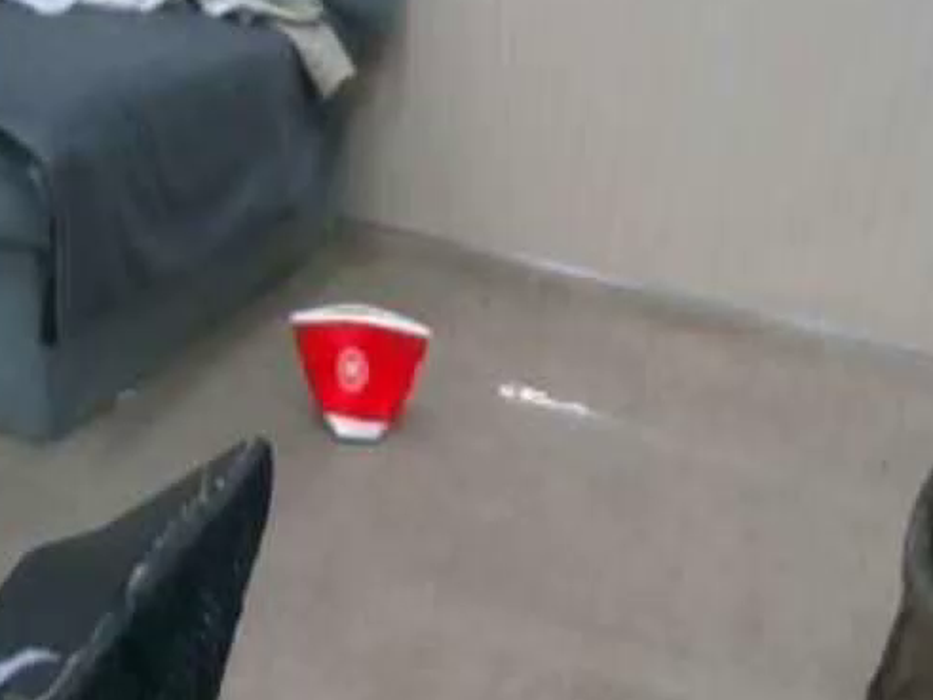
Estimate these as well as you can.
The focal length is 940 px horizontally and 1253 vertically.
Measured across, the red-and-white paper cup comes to 12.2cm.
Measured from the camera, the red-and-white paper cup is 103.6cm away.
